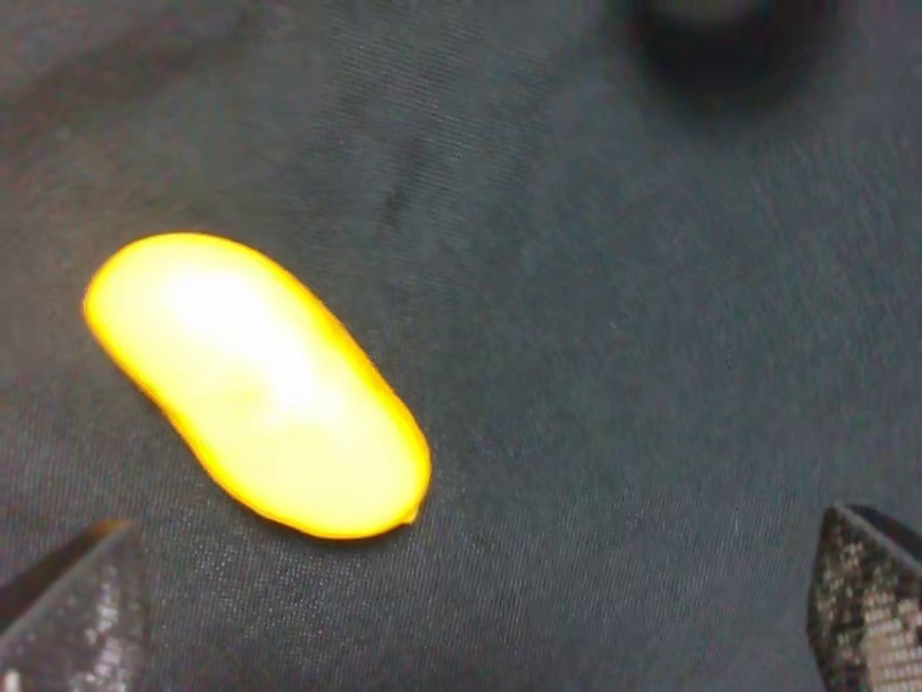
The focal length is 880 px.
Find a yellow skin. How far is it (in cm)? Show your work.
Position in the image: (257, 375)
Opposite edges: (142, 241), (385, 530)
Size in pixels = √((385 − 142)² + (530 − 241)²) = 378 px
Real size ≈ 11.6 cm
Depth = focal length × real size / size in pixels = 880 × 11.6 / 378 = 27.0 cm
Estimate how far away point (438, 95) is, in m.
0.300
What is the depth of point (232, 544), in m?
0.320
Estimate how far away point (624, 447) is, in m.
0.350
